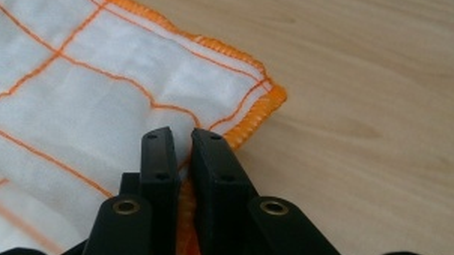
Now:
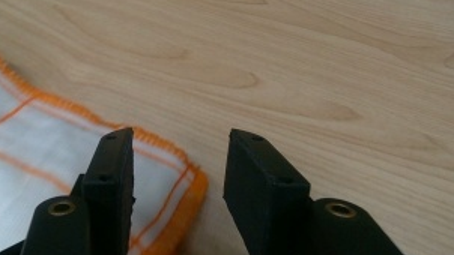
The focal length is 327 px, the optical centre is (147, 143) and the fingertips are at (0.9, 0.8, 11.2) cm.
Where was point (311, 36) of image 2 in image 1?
[336, 56]
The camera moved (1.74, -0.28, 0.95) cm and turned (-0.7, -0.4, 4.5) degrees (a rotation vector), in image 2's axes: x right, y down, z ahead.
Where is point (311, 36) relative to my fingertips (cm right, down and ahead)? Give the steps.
Match in image 1: (336, 56)
Lens distortion: small
With the camera's turn undone = (336, 56) rotated by (0.7, 0.4, -4.5) degrees = (332, 37)
Disparity in x = 332 − 311 = 21 px
Pixels from centre = 332 − 147 = 185 px
Depth = (focal length × move right − pixels from centre × move ahead) ÷ disparity = (327 × 1.74 − 185 × 0.95) ÷ 21 = (568.98 − 175.75) ÷ 21 = 393.23 ÷ 21 = 18.7 cm
Right of the camera = (x − centre x) × depth ÷ focal length = (311 − 147) × 18.7 ÷ 327 = 9.4 cm
Down from the camera = (y − centre y) × depth ÷ focal length = (36 − 143) × 18.7 ÷ 327 = -6.1 cm
From the fingertips = (right, down, depth) − fingertips = (9.4, -6.1, 18.7) − (0.9, 0.8, 11.2) = (8.5, -6.9, 7.5) cm
Would closing now pinch that exact spot? no
